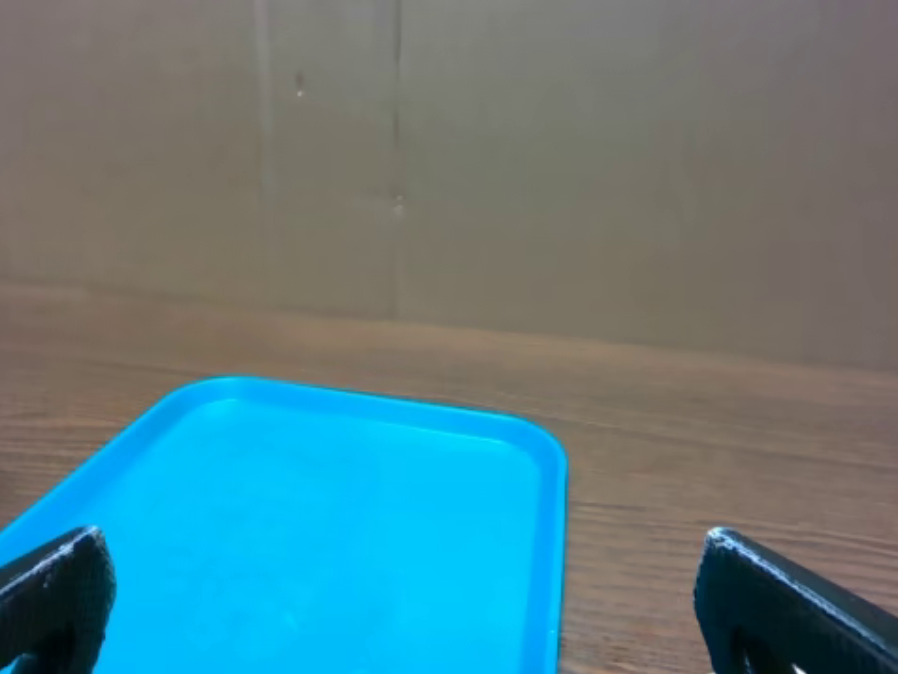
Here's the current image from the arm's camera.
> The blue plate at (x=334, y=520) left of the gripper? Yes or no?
yes
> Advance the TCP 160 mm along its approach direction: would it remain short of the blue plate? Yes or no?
yes
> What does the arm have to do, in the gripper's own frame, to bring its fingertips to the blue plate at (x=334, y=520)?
left by 42 mm, down by 183 mm, forward by 217 mm
